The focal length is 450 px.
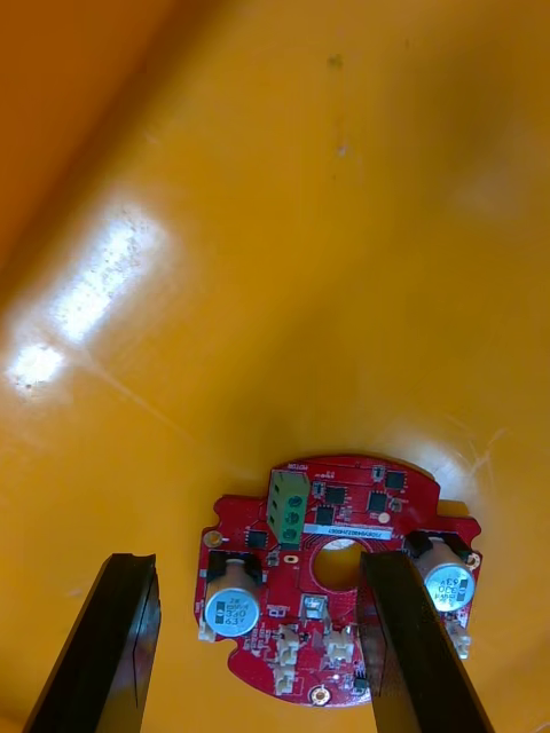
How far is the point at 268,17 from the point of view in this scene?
10.3cm

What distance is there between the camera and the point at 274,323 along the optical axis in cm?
12.6

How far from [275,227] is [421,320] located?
1.91 inches

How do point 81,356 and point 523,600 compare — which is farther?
point 523,600

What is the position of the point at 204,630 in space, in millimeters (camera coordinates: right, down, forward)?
(-19, 86, 139)

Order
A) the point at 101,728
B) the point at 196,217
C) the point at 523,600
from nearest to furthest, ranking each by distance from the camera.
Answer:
1. the point at 101,728
2. the point at 196,217
3. the point at 523,600

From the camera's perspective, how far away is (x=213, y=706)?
0.574ft

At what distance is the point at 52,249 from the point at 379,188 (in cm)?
8.7

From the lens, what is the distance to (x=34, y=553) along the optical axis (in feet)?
0.491

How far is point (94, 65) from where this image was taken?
0.103 meters

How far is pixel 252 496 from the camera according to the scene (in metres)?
0.143

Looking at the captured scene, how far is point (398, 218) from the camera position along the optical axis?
118 millimetres

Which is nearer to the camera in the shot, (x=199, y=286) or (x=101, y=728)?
(x=101, y=728)

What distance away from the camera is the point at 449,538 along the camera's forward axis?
0.142 metres

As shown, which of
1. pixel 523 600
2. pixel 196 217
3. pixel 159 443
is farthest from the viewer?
pixel 523 600

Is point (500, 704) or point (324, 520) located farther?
point (500, 704)

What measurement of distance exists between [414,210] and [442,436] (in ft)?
0.226

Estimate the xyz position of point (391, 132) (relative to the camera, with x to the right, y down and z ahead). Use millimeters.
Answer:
(32, -56, 112)

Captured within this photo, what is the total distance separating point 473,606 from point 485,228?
5.22 inches

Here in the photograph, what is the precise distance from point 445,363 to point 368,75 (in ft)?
0.260

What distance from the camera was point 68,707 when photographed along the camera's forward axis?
6.6cm

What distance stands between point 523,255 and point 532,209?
1.2 cm

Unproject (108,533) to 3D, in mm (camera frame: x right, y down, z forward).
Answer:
(-51, 59, 148)
